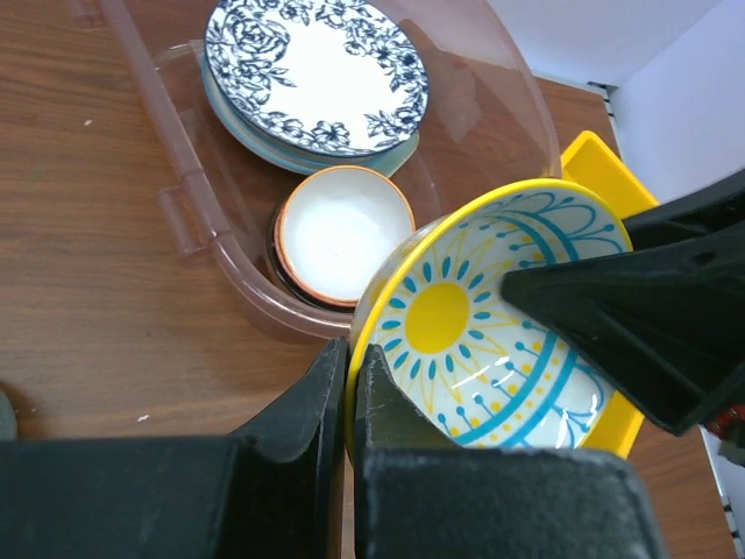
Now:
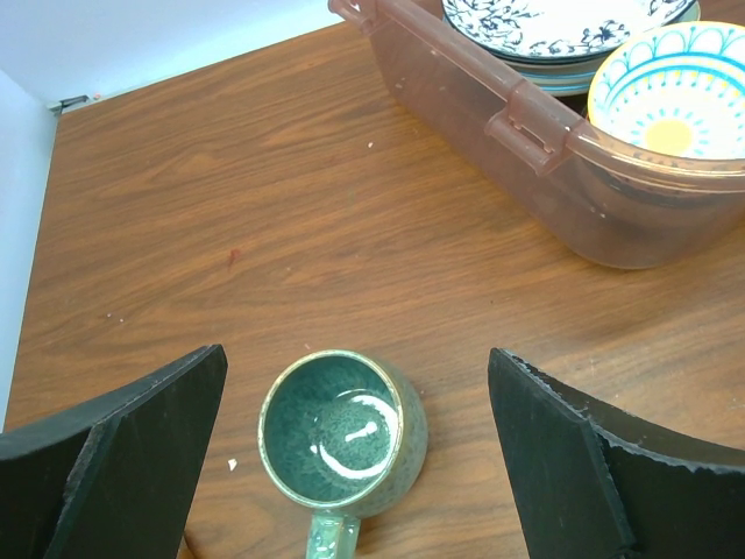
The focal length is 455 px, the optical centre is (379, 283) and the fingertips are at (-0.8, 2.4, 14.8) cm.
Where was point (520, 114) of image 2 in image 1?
[188, 198]
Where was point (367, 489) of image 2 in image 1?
out of view
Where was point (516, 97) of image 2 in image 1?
[187, 182]
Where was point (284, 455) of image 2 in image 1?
out of view
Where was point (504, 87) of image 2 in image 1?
[180, 169]
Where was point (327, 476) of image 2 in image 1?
out of view
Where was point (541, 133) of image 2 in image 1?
[198, 223]
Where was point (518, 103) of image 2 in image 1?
[188, 188]
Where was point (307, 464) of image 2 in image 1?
out of view
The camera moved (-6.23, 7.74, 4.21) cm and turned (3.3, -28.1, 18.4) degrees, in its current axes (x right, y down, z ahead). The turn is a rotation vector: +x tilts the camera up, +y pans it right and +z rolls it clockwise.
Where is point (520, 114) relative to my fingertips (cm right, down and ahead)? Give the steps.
Same point in image 1: (188, 198)
Lens distortion: small
Without the rotation = (188, 198) rotated by (-3.3, 28.1, -18.4) degrees = (407, 255)
Disparity in y = 255 − 114 = 141 px
Pixels from centre = 255 − 283 = -28 px
Depth = (focal length × move down − pixels from centre × move ahead) ÷ disparity = (455 × 7.74 − (-28) × 4.21) ÷ 141 = (3521.7 − (-117.88)) ÷ 141 = 3639.58 ÷ 141 = 25.8 cm
Right of the camera = (x − centre x) × depth ÷ focal length = (520 − 379) × 25.8 ÷ 455 = 8.0 cm
Down from the camera = (y − centre y) × depth ÷ focal length = (114 − 283) × 25.8 ÷ 455 = -9.6 cm
From the fingertips = (right, down, depth) − fingertips = (8.0, -9.6, 25.8) − (-0.8, 2.4, 14.8) = (8.8, -12.0, 11.0) cm
Between the fingers? no
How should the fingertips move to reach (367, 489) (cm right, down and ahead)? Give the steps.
Same point in image 1: out of view, so can't triangulate
Depth by eye ≈ 25.1 cm
Right of the camera = (x − centre x) × depth ÷ focal length = (367 − 379) × 25.1 ÷ 455 = -0.7 cm
Down from the camera = (y − centre y) × depth ÷ focal length = (489 − 283) × 25.1 ÷ 455 = 11.4 cm
From the fingertips = (right, down, depth) − fingertips = (-0.7, 11.4, 25.1) − (-0.8, 2.4, 14.8) = (0.1, 9.0, 10.3) cm
Between the fingers? no
